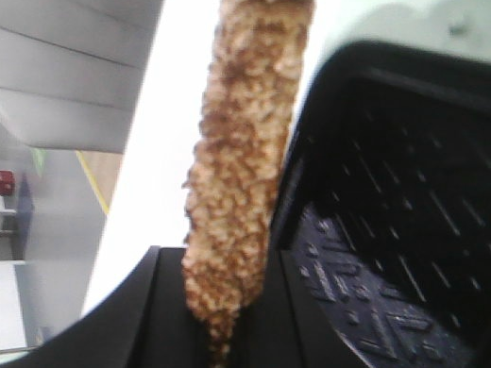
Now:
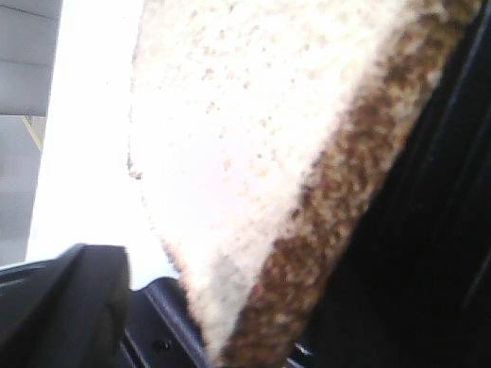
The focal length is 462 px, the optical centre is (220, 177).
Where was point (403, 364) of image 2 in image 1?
on the gripper
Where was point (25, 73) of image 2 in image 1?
[88, 111]
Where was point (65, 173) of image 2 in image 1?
[137, 220]
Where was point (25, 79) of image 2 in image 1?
[88, 117]
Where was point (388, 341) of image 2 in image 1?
on the gripper
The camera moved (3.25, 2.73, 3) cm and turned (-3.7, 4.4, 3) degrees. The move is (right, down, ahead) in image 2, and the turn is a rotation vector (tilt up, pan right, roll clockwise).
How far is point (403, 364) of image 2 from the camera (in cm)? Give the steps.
Same point in image 1: it moves with the camera, so can't triangulate
Depth ≈ 7.7 cm
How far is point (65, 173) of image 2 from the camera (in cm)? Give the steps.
Same point in image 1: (137, 220)
Lens distortion: small
With the camera's turn undone = (137, 220) rotated by (3.7, -4.4, -3) degrees = (102, 196)
Parallax in x = 102 - 65 = 37 px
Pixels from centre = 102 - 220 = -118 px
Depth = (focal length * move right - pixels from centre * move ahead) / parallax = (462 * 3.25 - (-118) * 3) / 37 = (1501.5 - (-354)) / 37 = 1855.5 / 37 = 50.1 cm
